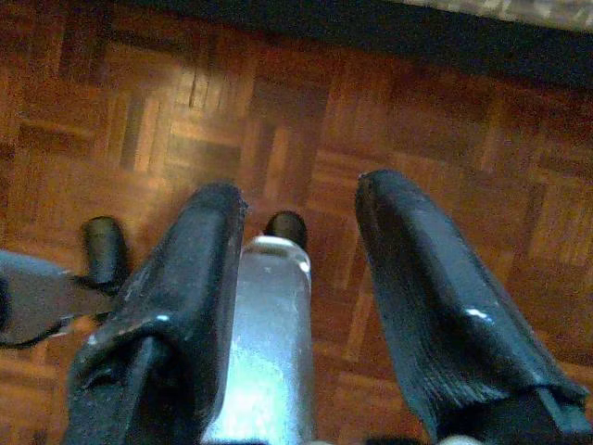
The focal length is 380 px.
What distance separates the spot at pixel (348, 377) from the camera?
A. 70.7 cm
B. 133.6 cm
A.
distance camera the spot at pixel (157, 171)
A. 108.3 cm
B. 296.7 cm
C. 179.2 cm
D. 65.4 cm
D.
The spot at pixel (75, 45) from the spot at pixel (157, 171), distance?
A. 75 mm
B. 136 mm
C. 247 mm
C.
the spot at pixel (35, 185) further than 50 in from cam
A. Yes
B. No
B.
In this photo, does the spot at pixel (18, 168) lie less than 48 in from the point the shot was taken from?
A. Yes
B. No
A.
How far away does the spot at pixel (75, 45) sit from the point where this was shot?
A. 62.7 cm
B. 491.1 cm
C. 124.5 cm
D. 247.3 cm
A.
